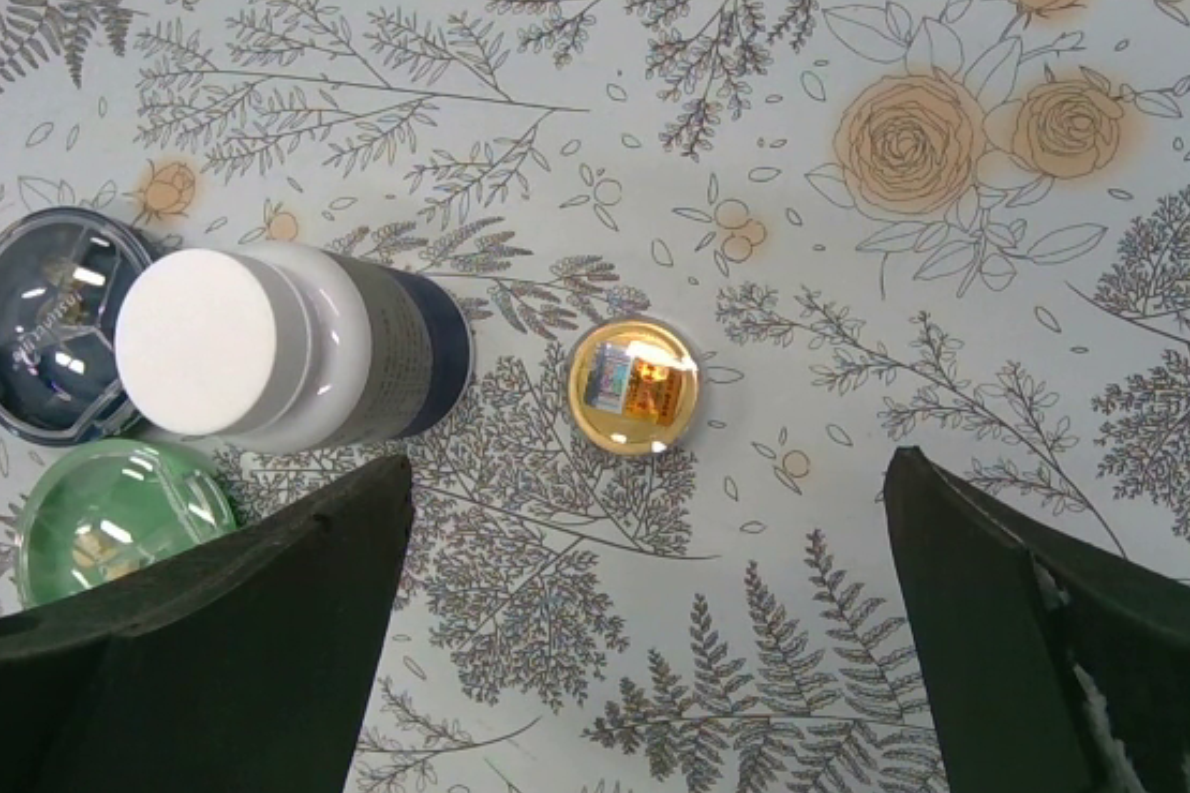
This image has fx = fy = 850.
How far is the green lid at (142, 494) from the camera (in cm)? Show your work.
Real size ~ 6.7 cm
Edges: (19, 543), (213, 467)
Size in the image = sqrt((213 - 19)**2 + (543 - 467)**2) = 208 px
Depth = focal length * real size / size in the image = 850 * 6.7 / 208 = 27.4 cm
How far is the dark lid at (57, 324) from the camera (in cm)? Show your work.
Real size ~ 7.5 cm
Edges: (43, 445), (71, 206)
Size in the image = sqrt((71 - 43)**2 + (445 - 206)**2) = 241 px
Depth = focal length * real size / size in the image = 850 * 7.5 / 241 = 26.5 cm
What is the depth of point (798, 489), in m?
0.232
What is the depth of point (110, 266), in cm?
25.5
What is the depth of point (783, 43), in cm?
23.5
